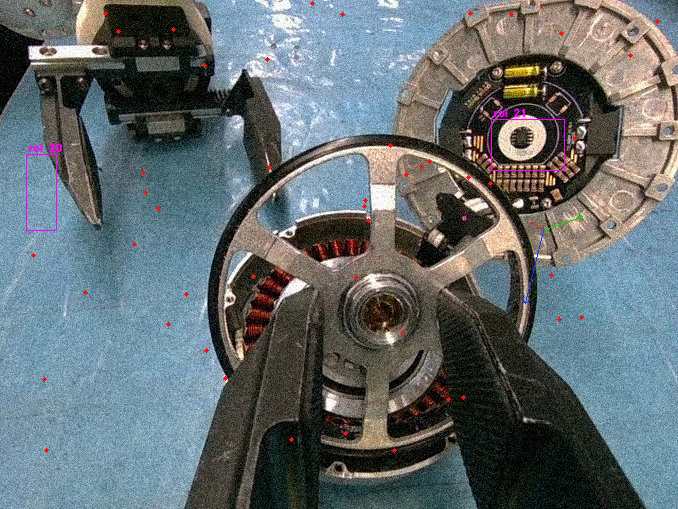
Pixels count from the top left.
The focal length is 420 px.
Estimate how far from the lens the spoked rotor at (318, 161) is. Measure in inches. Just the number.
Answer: 3.7
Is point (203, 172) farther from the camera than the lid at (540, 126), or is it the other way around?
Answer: point (203, 172)
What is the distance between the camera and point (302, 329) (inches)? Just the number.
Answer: 3.0
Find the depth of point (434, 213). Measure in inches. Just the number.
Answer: 5.6
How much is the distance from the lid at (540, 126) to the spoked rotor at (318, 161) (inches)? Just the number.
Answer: 3.5
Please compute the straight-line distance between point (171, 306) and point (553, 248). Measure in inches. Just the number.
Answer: 5.9
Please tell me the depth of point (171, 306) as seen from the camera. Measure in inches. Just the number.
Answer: 7.0
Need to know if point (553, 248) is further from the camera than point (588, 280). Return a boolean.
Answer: False
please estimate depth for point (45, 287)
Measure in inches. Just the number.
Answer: 7.2
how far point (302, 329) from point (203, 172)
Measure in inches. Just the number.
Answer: 7.1
